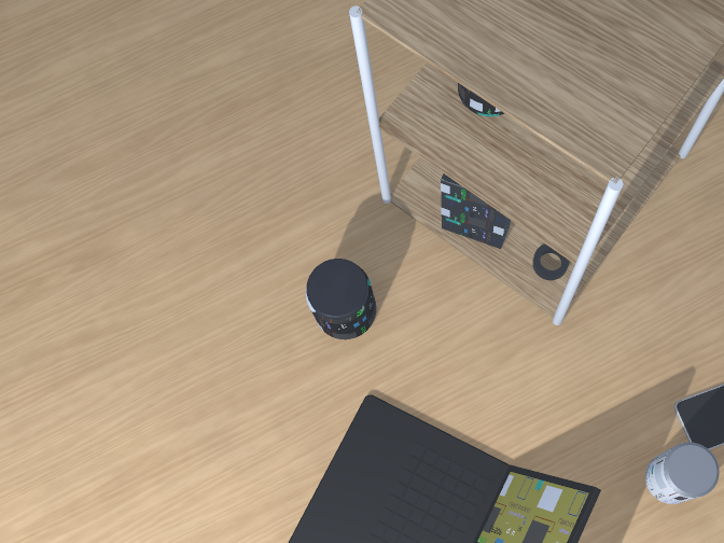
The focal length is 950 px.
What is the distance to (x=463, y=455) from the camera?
1261mm

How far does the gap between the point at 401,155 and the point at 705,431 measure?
581 millimetres

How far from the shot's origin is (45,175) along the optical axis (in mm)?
1456

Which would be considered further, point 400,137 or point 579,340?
point 579,340

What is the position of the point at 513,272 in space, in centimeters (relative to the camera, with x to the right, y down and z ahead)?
(21.5, 0.1, 133.8)

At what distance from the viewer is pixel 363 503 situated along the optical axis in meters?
1.253

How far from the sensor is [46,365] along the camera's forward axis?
1.363m

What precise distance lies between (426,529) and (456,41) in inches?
25.52

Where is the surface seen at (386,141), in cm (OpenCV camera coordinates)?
(3.7, -19.6, 142.4)

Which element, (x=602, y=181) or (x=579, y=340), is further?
(x=579, y=340)

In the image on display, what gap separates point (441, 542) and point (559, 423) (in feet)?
0.738

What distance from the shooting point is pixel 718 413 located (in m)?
1.251

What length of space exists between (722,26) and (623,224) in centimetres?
48.6

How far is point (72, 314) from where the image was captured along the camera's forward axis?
138.4cm

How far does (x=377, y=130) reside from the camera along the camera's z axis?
1.166 meters

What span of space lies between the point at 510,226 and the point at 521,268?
0.066 m

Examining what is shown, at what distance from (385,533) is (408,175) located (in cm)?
51.3

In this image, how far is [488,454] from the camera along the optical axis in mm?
1260

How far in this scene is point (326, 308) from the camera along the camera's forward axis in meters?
1.232

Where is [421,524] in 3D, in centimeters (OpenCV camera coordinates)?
(7.9, 33.1, 123.9)
